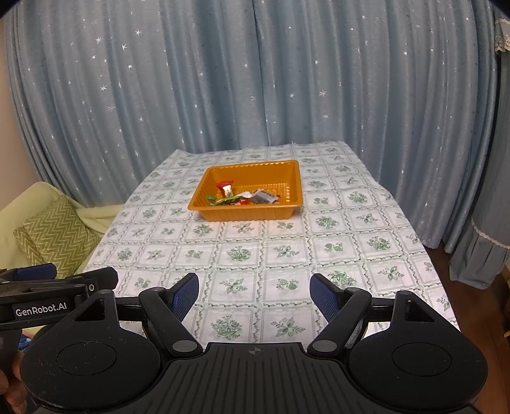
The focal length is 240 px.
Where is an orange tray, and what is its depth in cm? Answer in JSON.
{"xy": [279, 177], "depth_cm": 69.9}
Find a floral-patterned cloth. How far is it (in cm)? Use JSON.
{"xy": [349, 233], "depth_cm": 51.1}
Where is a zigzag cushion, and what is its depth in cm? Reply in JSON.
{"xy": [64, 242], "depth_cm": 96.1}
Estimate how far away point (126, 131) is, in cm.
100.5
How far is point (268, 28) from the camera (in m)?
0.705
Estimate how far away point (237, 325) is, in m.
0.372
